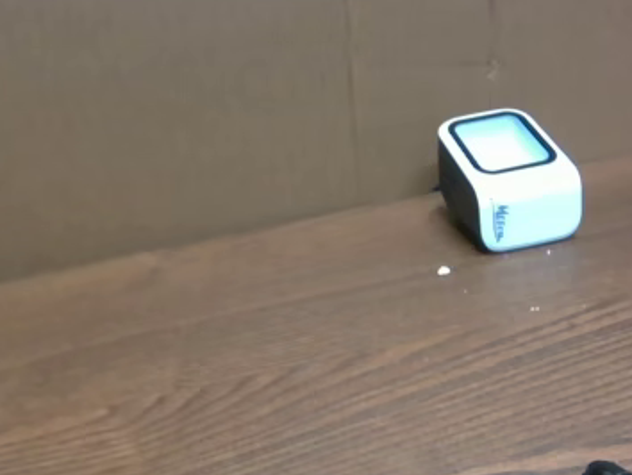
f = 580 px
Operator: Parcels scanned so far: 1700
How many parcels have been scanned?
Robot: 1700 parcels
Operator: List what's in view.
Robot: A white boxy device, a few white crumbs, a wood-grain surface, a brown backdrop and a bit of something dark at the bottom right corner.
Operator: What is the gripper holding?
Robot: Nothing that can be seen.
Operator: Planning a pinch grasp on the white scanner at (507, 179): how wide is it?
Robot: 114 mm
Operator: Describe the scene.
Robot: A white, boxy device with dark sides and a dark-rimmed pale window on top sits on a brown wood-grain surface, towards the right. Behind it is a plain brown backdrop that looks like cardboard. A few small white crumbs lie on the surface near the device.
